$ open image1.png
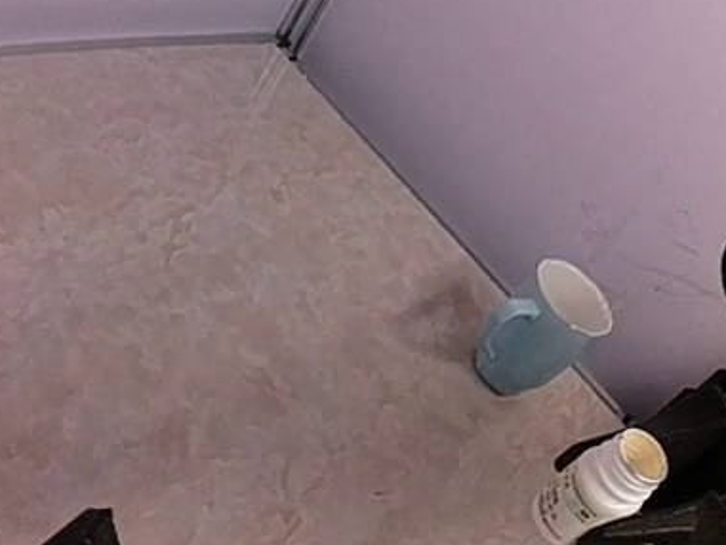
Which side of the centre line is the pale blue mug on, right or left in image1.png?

right

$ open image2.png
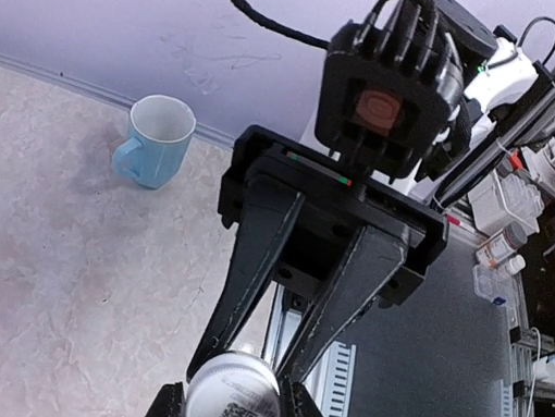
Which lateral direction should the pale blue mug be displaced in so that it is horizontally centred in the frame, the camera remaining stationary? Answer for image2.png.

right

